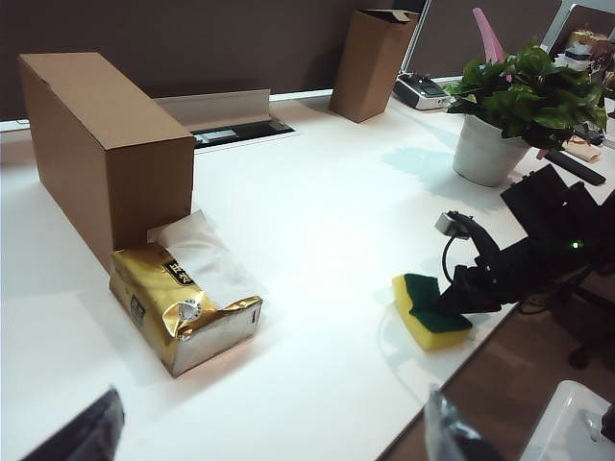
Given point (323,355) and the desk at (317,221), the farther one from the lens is the desk at (317,221).
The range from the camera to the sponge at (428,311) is 21.6 in.
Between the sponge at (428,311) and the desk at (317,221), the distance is 9.3 in.
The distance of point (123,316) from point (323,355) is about 8.6 in.
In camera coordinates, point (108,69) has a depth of 20.7 in.
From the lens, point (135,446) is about 14.3 in away.
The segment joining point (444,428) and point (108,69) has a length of 22.4 in.
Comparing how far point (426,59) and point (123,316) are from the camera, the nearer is point (123,316).
